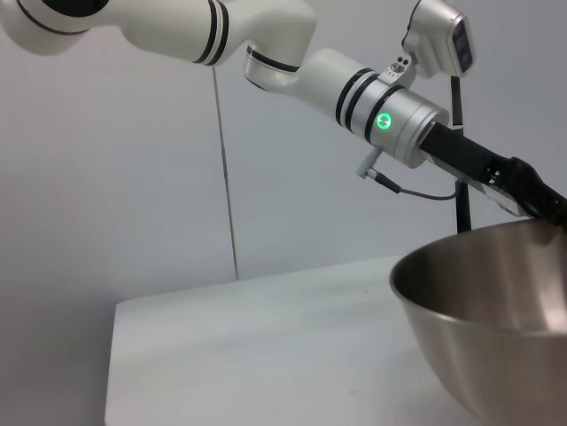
**Question:** Please report how much more distance separates the camera from pixel x=314, y=246 than from pixel x=415, y=126.
**Answer:** 39.1 cm

**Question:** Give me the depth of pixel x=209, y=258.
**Answer:** 83.0 cm

**Question:** Estimate depth: pixel x=121, y=383.
**Answer:** 48.2 cm

